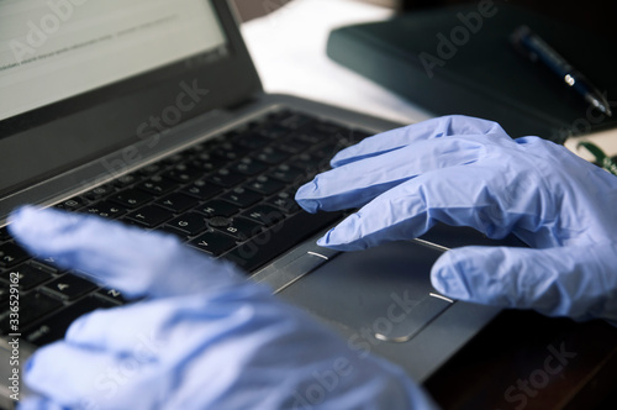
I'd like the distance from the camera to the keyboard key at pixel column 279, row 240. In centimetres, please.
69.0 centimetres.
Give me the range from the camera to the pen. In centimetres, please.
93.7 centimetres.
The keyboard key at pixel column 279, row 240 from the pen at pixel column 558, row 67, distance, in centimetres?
35.7 centimetres.
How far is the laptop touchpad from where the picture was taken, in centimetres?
64.2 centimetres.
